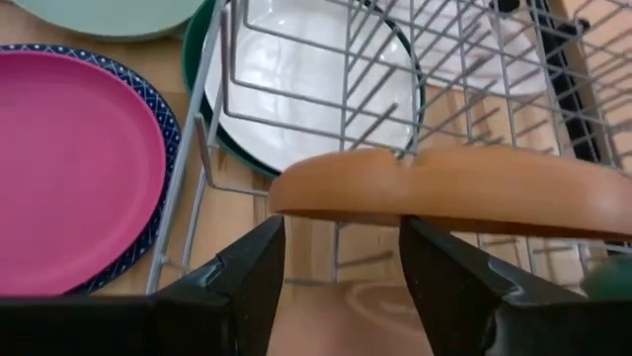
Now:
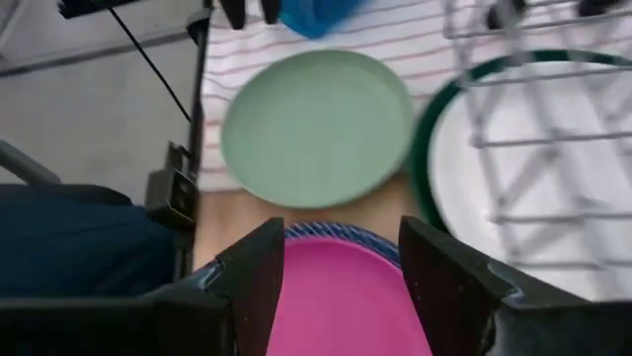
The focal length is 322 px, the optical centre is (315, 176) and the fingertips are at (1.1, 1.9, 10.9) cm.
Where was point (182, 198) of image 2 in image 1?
out of view
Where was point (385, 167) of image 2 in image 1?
[156, 28]
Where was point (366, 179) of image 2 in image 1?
[133, 28]
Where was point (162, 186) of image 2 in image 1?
out of view
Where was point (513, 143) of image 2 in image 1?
[278, 35]
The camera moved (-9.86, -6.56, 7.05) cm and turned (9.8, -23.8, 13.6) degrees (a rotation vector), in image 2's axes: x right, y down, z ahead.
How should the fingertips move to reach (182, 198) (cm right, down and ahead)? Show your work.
In image 1: out of view, so can't triangulate
Depth ≈ 30.9 cm
Right of the camera = (x - centre x) × depth / focal length = (182 - 315) × 30.9 / 322 = -12.8 cm
Down from the camera = (y - centre y) × depth / focal length = (198 - 176) × 30.9 / 322 = 2.1 cm
From the fingertips = (right, down, depth) - fingertips = (-12.8, 2.1, 30.9) - (1.1, 1.9, 10.9) = (-13.9, 0.2, 20.0) cm
Would closing now pinch that exact spot? no
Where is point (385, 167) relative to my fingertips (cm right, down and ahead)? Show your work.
In image 1: (156, 28)
Lens distortion: small
With the camera's turn undone = (156, 28) rotated by (-9.8, 23.8, -13.6) degrees = (285, 123)
Disparity in x = 285 - 385 = -100 px
Pixels from centre = 285 - 315 = -30 px
Depth = (focal length × move right - pixels from centre × move ahead) / disparity = (322 × (-9.86) - (-30) × 7.05) / (-100) = (-3174.92 - (-211.5)) / (-100) = -2963.42 / (-100) = 29.6 cm
Right of the camera = (x - centre x) × depth / focal length = (385 - 315) × 29.6 / 322 = 6.4 cm
Down from the camera = (y - centre y) × depth / focal length = (167 - 176) × 29.6 / 322 = -0.8 cm
From the fingertips = (right, down, depth) - fingertips = (6.4, -0.8, 29.6) - (1.1, 1.9, 10.9) = (5.3, -2.7, 18.7) cm
Would closing now pinch that exact spot? no
